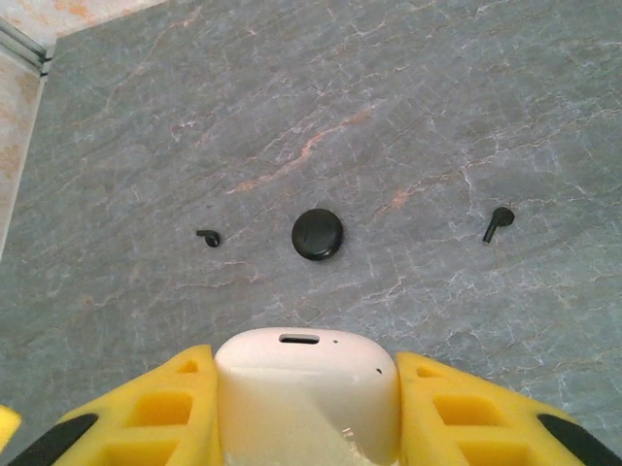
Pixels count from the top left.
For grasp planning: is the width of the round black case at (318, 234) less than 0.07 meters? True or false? true
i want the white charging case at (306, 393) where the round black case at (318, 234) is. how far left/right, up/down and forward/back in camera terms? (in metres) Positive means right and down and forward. (0.005, -0.030, 0.267)
